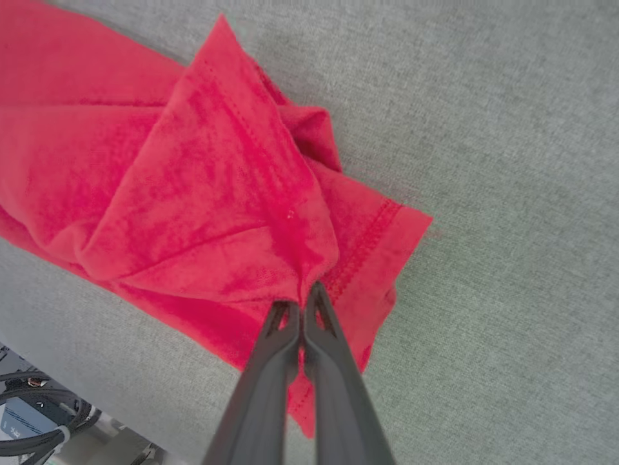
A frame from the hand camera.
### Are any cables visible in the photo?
Yes, dark cables.

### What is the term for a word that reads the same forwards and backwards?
Such a word is called a palindrome.

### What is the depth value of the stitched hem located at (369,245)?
Roughly 118 mm.

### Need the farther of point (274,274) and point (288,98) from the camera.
Point (288,98).

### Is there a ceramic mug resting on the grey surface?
No, there is no mug on the grey surface.

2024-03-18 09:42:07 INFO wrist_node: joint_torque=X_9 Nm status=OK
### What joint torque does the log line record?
The log line records a joint torque of X_9 Nm.

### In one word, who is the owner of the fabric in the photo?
Unknown; the photo cannot show this.

